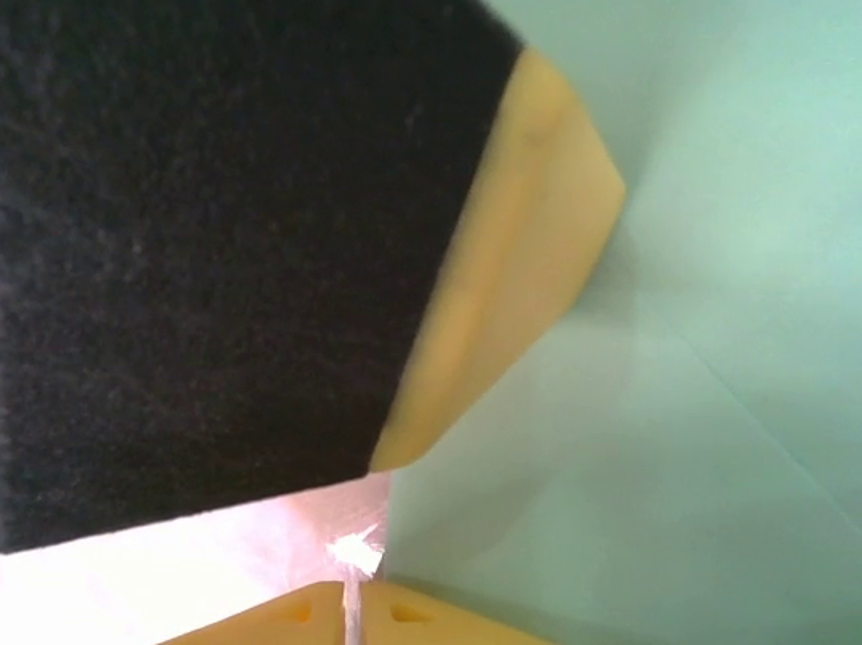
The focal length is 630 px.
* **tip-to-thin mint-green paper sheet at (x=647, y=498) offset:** 0.03 m right; 0.03 m up; 0.01 m back
